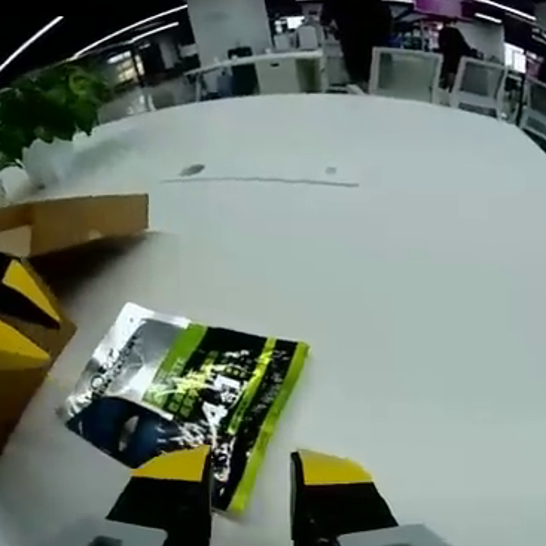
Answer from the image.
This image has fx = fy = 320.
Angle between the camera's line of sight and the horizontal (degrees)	42
